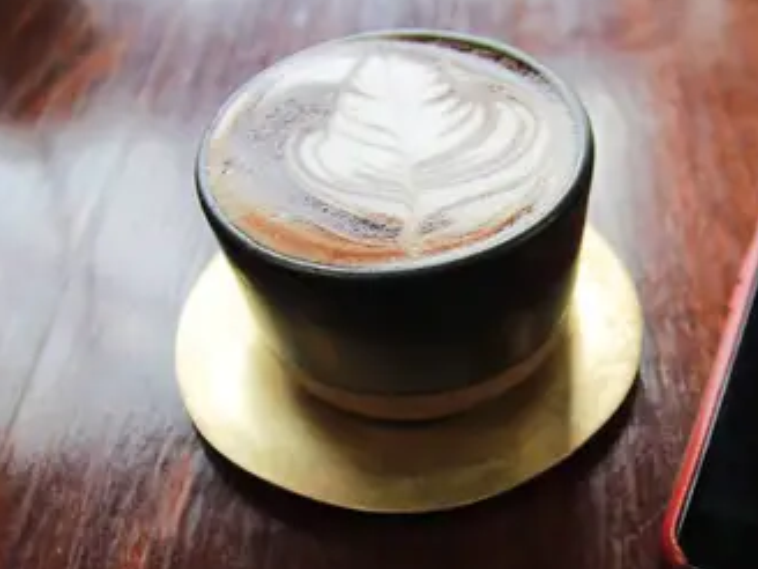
Operator: To grasp the black ceramic cup near (414,299), what opening width is needed?
Robot: roughly 10.0 cm
Operator: Before I pick it up, is the gold metal saucer near (407,452) wider than 6 cm?
Robot: yes
Operator: what's the real distance the black ceramic cup near (414,299) to the gold metal saucer near (407,452)
Robot: roughly 6.7 cm
Operator: Grasp planning: width of the coffee cup near (400,216)?
Robot: roughly 10.2 cm
Operator: The cup rim, length end to end?
Robot: roughly 10.0 cm
